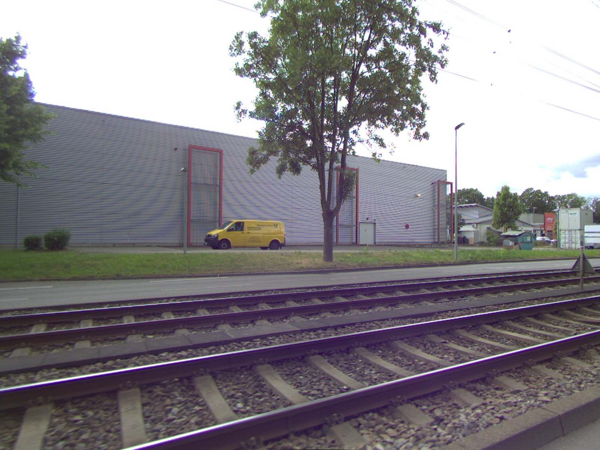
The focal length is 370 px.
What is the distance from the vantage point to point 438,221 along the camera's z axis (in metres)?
45.2

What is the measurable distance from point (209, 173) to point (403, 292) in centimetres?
2513

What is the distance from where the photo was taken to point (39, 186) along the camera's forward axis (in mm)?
24876

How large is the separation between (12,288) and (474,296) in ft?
41.5

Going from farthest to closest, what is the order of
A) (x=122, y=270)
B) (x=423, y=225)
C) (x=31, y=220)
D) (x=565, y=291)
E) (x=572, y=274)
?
(x=423, y=225) > (x=31, y=220) > (x=122, y=270) > (x=572, y=274) > (x=565, y=291)

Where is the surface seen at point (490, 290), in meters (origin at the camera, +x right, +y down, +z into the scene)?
(4.94, 1.62, 9.30)

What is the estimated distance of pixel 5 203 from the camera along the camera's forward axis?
945 inches

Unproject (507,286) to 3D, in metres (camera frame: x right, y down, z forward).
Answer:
(5.62, 1.60, 9.66)

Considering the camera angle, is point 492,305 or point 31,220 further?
point 31,220

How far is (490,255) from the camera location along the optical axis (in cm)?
2384

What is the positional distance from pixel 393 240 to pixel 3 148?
3335cm

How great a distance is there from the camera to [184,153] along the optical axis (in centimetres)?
2953

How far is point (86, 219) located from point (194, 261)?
542 inches

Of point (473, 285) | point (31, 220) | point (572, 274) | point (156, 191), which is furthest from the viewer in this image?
point (156, 191)

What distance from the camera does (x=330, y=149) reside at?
751 inches

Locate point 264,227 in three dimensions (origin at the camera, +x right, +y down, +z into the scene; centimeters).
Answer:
(-232, 15, 2445)

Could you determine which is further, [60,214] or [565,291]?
[60,214]

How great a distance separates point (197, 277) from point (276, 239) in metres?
10.8

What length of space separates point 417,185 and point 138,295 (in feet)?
127

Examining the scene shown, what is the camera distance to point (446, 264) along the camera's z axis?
1928 centimetres

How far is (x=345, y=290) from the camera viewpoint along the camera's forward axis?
29.6 ft

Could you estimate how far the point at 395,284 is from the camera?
970 centimetres
